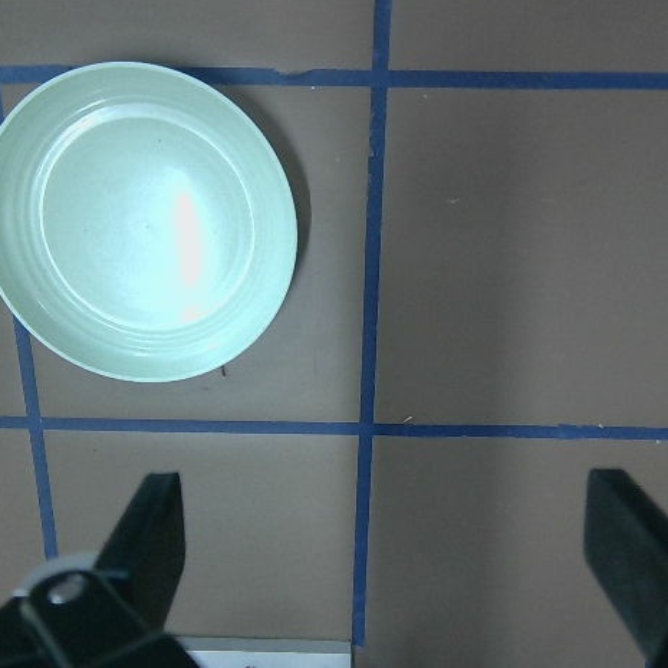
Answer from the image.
What is the plate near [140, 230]'s position relative to the fingertips, in the tool frame?
Answer: Approximately 14.2 centimeters left, 3.9 centimeters up and 28.1 centimeters forward.
